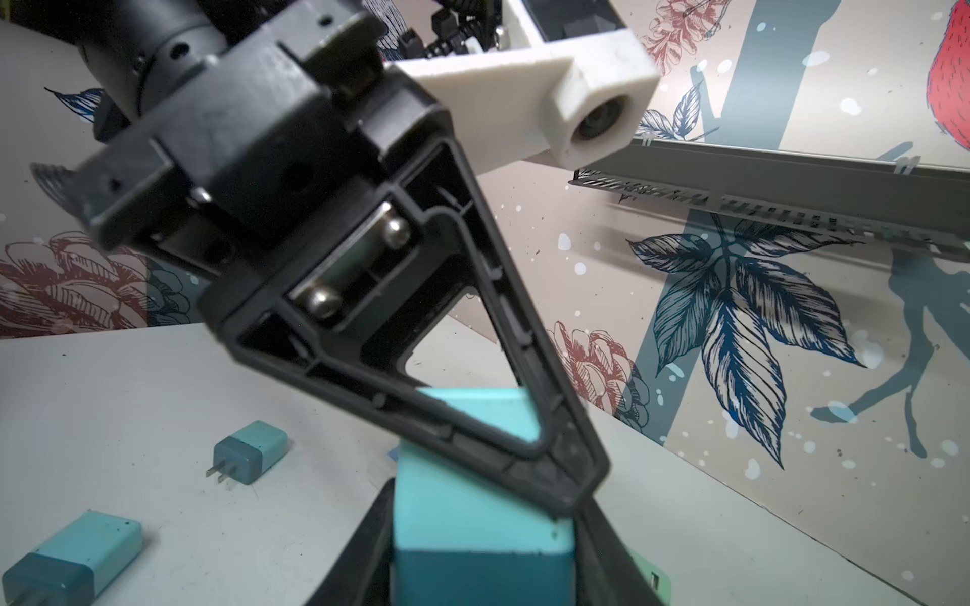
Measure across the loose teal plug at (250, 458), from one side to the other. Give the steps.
Actual size ≈ 4.6 cm
Edges: (230, 435), (263, 473)
Size in pixels = √((263 - 230)² + (473 - 435)²) = 50 px
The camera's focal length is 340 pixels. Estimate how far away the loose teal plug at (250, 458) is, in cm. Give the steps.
Depth = focal length · actual size / size in pixels = 340 · 4.6 / 50 = 31.3 cm
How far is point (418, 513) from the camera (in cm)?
7.3
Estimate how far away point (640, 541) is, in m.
0.358
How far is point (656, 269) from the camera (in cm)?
58.4
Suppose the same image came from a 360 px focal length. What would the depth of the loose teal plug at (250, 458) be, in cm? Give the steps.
Depth = focal length · actual size / size in pixels = 360 · 4.6 / 50 = 33.1 cm
